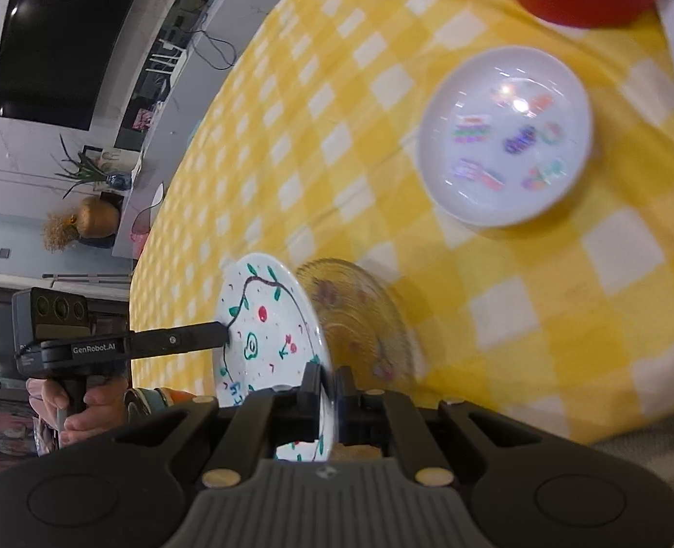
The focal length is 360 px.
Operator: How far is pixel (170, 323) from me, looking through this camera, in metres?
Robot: 0.537
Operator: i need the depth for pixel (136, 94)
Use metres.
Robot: 1.673
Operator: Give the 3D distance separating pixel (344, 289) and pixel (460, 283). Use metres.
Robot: 0.084
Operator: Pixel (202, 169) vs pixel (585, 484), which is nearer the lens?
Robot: pixel (585, 484)
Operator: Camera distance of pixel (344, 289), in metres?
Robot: 0.234
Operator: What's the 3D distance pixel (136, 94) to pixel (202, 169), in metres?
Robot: 1.740
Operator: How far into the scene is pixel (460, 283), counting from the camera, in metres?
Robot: 0.171
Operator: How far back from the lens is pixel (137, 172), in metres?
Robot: 1.866
